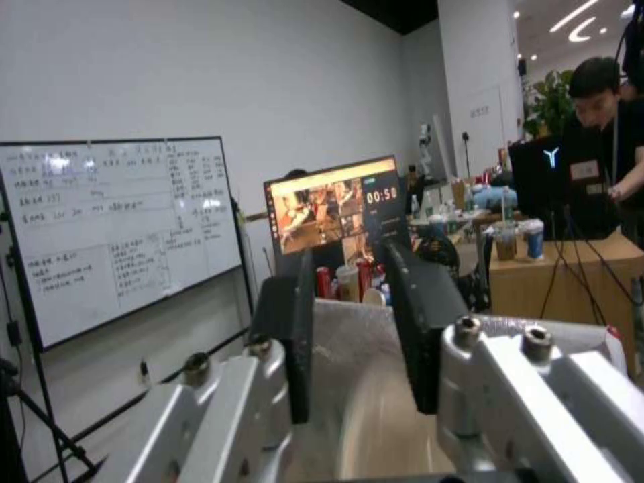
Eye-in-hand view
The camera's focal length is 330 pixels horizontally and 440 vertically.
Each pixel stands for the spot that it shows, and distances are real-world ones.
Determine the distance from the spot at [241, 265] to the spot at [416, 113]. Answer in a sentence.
A straight line from the spot at [241, 265] to the spot at [416, 113] would be 15.5 feet long.

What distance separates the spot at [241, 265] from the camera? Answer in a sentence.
The camera sees the spot at [241, 265] at a depth of 10.0 feet.

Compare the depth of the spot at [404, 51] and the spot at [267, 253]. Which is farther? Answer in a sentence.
Ranking the spot at [404, 51] and the spot at [267, 253] by depth, the farther comes out as the spot at [404, 51].

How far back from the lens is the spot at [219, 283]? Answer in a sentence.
The photo places the spot at [219, 283] at a depth of 10.0 feet.

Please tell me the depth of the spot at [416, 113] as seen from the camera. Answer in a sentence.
The spot at [416, 113] lies at roughly 20.9 feet from the camera.

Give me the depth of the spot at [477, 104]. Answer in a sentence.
From the lens, the spot at [477, 104] is about 18.5 feet away.

